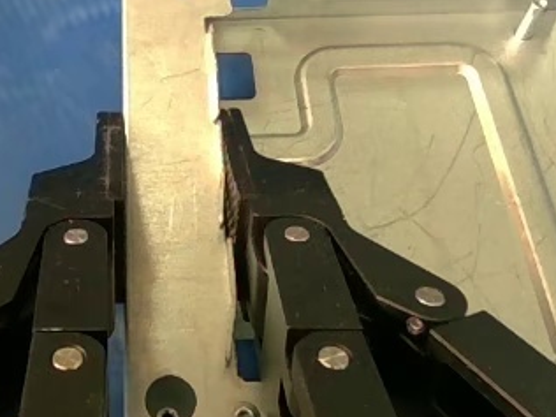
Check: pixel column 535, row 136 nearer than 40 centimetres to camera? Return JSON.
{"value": true}
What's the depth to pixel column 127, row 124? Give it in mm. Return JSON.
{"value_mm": 158}
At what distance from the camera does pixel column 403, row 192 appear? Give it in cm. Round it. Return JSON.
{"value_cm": 20}
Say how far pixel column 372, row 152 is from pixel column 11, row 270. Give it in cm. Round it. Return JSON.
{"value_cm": 11}
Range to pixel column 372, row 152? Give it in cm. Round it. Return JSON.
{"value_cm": 20}
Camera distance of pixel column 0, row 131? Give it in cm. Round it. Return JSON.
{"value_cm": 20}
